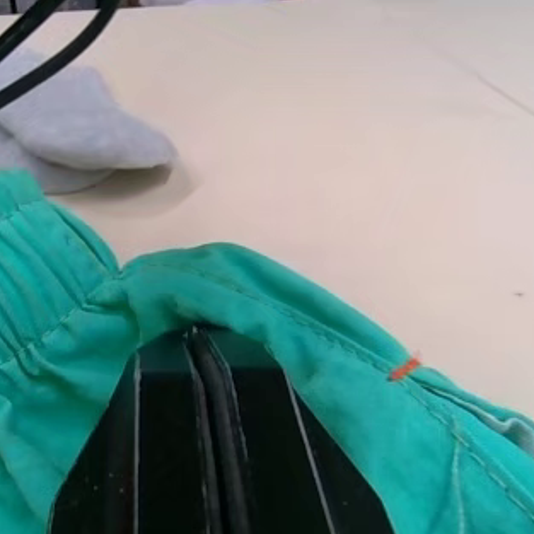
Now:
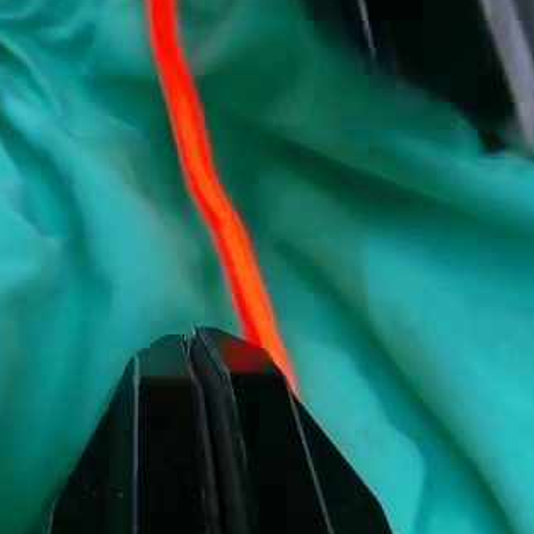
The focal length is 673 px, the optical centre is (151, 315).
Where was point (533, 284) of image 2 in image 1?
out of view
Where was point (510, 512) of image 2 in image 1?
out of view
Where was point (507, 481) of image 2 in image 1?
out of view
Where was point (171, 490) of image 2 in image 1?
on the gripper
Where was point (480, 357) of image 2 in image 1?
out of view
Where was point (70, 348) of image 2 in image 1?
out of view
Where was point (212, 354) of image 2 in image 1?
on the gripper
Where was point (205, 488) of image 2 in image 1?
on the gripper
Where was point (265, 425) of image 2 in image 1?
on the gripper
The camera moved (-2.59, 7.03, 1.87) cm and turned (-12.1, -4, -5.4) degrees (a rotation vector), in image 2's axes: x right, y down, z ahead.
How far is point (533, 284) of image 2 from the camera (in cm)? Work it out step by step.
Match in image 1: out of view, so can't triangulate
Depth by eye ≈ 11.8 cm
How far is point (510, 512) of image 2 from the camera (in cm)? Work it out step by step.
Match in image 1: out of view, so can't triangulate
Depth by eye ≈ 9.9 cm
